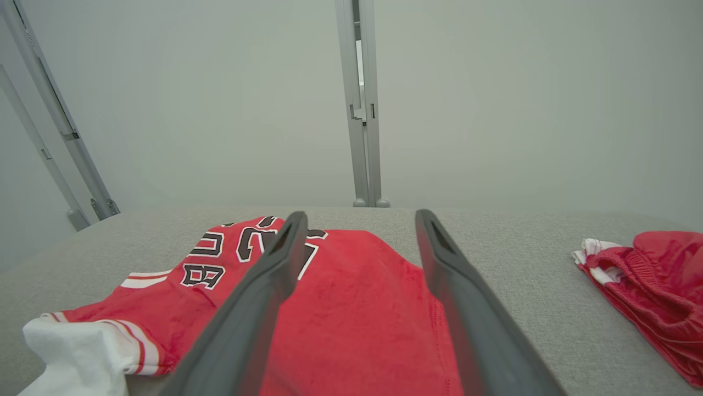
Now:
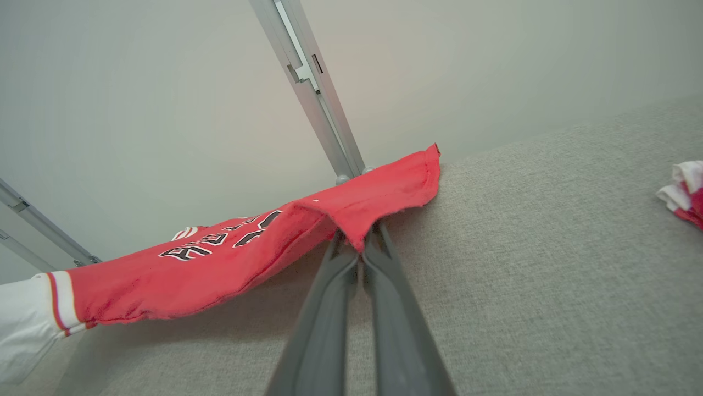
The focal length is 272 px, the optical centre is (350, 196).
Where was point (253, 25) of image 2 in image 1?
[336, 68]
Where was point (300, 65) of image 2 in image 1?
[359, 107]
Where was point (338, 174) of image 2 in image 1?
[357, 196]
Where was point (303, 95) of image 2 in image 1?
[354, 129]
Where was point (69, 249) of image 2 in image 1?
[93, 188]
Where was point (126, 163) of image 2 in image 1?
[186, 133]
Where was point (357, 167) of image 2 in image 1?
[374, 196]
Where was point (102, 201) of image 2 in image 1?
[148, 156]
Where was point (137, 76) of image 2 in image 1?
[230, 72]
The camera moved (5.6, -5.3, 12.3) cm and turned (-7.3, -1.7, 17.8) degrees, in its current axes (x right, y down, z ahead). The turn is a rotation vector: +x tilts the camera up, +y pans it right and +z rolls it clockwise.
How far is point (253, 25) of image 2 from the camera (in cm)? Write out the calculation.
In image 1: (336, 68)
Lens distortion: small
Corrected for the turn = (336, 68) rotated by (7.3, 1.7, -17.8) degrees = (297, 34)
Parallax in x = 297 − 253 = 44 px
Pixels from centre = 297 − 350 = -53 px
Depth = (focal length × move right − pixels from centre × move ahead) / parallax = (272 × 5.6 − (-53) × 12.3) / 44 = (1523.2 − (-651.9)) / 44 = 2175.1 / 44 = 49.4 cm
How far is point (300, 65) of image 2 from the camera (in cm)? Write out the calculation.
In image 1: (359, 107)
Lens distortion: small
Corrected for the turn = (359, 107) rotated by (7.3, 1.7, -17.8) degrees = (333, 68)
Parallax in x = 333 − 300 = 33 px
Pixels from centre = 333 − 350 = -17 px
Depth = (focal length × move right − pixels from centre × move ahead) / parallax = (272 × 5.6 − (-17) × 12.3) / 33 = (1523.2 − (-209.1)) / 33 = 1732.3 / 33 = 52.5 cm
